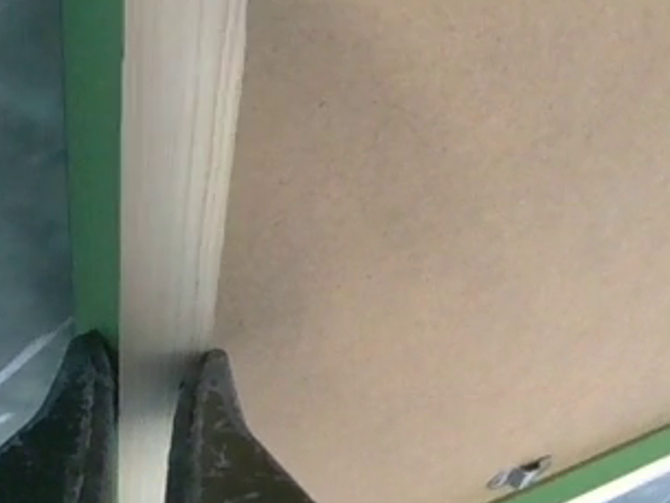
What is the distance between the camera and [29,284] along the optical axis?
13.8 centimetres

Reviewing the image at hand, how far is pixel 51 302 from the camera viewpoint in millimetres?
143

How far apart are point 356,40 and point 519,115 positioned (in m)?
0.042

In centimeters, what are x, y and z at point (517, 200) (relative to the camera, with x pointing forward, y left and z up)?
(18.0, -3.2, 0.9)

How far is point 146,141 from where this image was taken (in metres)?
0.109

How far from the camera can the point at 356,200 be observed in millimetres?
154

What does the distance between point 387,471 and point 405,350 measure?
0.048m

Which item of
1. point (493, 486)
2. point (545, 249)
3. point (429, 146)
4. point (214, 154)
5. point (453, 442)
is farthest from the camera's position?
point (493, 486)

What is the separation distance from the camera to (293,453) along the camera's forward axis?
0.201m

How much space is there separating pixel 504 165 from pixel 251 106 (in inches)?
2.27

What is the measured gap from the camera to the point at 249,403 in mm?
177

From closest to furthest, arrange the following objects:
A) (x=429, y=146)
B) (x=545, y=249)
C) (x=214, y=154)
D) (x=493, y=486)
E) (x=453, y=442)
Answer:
(x=214, y=154) → (x=429, y=146) → (x=545, y=249) → (x=453, y=442) → (x=493, y=486)

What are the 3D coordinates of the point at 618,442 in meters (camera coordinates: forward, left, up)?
(0.307, -0.086, -0.059)

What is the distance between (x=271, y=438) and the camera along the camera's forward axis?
19.1cm

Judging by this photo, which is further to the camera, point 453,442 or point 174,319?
point 453,442

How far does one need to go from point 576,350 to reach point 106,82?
16.4 cm

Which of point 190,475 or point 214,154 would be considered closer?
point 190,475

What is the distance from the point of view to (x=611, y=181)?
19.3 cm

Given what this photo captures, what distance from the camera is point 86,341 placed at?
0.432 ft

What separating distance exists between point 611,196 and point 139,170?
0.380 ft

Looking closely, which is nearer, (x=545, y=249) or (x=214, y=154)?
(x=214, y=154)

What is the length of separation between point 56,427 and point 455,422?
0.485 feet

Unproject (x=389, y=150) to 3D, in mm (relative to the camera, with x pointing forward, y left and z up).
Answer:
(150, -8, 16)
